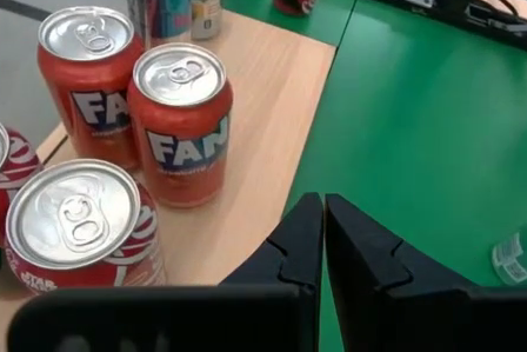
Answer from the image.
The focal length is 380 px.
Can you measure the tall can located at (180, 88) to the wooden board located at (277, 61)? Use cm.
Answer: ~23.2 centimetres
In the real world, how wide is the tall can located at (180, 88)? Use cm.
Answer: ~5.8 centimetres
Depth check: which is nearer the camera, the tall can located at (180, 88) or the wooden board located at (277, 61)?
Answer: The tall can
